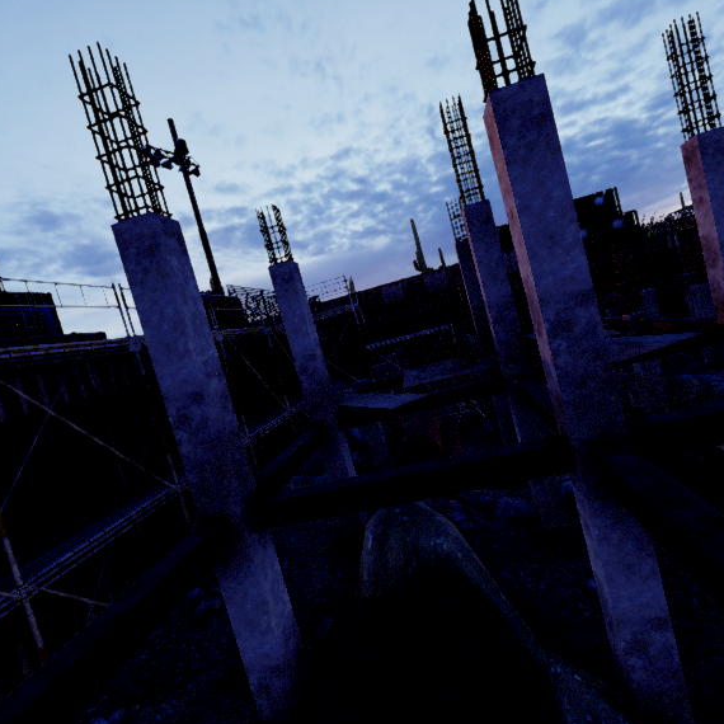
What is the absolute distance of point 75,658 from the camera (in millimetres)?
3389

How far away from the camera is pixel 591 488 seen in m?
4.74

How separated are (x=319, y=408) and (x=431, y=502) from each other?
4.95 m

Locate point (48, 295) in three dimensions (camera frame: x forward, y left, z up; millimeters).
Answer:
(23108, 17247, 3703)

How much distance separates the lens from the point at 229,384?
57.3 feet

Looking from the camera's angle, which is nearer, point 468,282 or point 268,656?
point 268,656

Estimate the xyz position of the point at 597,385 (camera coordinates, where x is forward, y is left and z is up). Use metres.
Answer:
(4.59, -2.72, -0.27)

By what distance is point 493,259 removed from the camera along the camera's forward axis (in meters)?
9.32

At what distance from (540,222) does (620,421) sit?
2.46 m

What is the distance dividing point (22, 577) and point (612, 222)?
131ft

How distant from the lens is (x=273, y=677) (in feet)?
19.2

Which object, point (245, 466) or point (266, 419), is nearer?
point (245, 466)

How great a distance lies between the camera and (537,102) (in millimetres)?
4352

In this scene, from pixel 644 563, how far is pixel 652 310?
22.3m

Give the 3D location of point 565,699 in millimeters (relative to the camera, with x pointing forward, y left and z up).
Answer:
(5207, -2626, -4333)

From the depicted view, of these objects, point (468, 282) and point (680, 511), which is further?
point (468, 282)

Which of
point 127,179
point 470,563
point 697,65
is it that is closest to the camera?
point 127,179

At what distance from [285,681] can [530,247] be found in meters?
6.65

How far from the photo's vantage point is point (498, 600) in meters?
6.13

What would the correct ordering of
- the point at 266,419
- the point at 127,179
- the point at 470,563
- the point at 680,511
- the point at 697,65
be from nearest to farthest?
1. the point at 680,511
2. the point at 127,179
3. the point at 470,563
4. the point at 697,65
5. the point at 266,419

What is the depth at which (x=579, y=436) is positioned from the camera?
15.4 feet

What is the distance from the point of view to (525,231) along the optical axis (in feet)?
14.9

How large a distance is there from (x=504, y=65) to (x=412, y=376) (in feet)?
32.9
